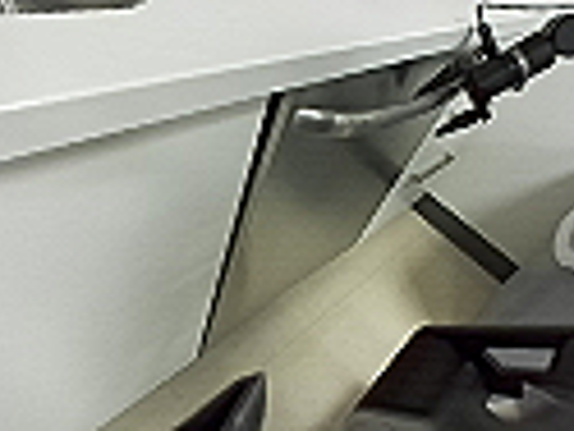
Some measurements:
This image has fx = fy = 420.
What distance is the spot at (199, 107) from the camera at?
By my estimate, the spot at (199, 107) is 37.7 cm from the camera.

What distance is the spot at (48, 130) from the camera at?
By my estimate, the spot at (48, 130) is 29.7 cm from the camera.

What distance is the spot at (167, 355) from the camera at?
By my estimate, the spot at (167, 355) is 85.2 cm from the camera.

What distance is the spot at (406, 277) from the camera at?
By my estimate, the spot at (406, 277) is 146.8 cm from the camera.

